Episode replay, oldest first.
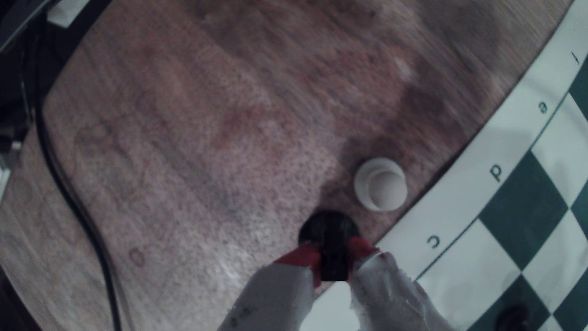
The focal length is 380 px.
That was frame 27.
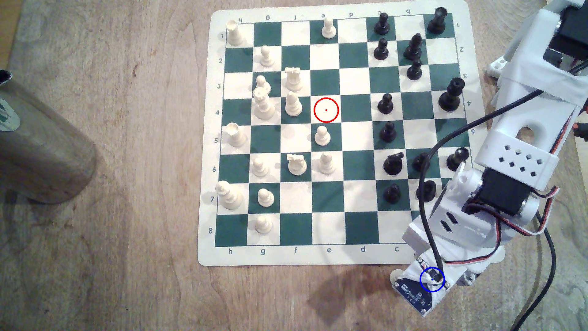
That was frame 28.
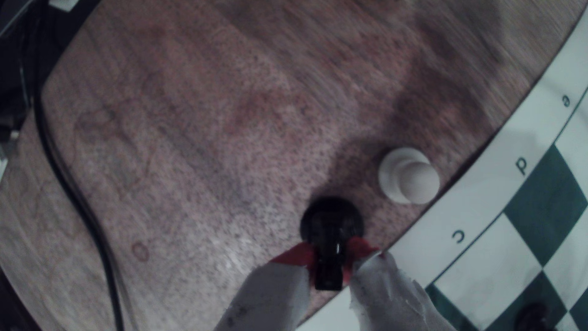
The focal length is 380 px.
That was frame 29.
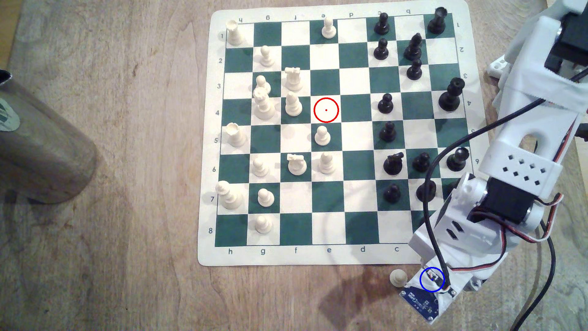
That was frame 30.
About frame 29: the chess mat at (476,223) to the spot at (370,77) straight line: 0.06 m.
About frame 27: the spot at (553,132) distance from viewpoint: 0.13 m.
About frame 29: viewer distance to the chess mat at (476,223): 0.13 m.
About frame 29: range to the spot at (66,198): 0.14 m.
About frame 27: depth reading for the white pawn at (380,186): 0.13 m.
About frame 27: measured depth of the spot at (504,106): 0.13 m.
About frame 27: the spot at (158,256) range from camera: 0.15 m.
